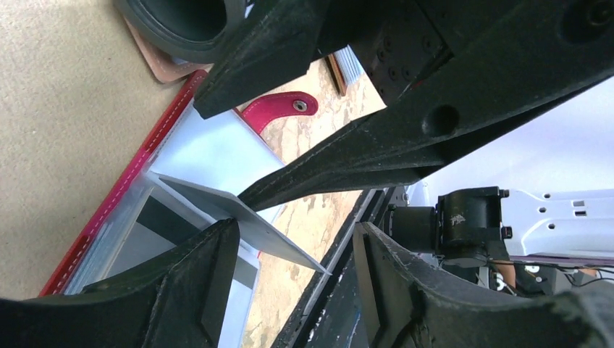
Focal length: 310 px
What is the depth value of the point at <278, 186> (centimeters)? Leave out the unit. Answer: 11.1
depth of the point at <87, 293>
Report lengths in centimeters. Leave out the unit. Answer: 6.5
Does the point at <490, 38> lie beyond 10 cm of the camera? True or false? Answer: false
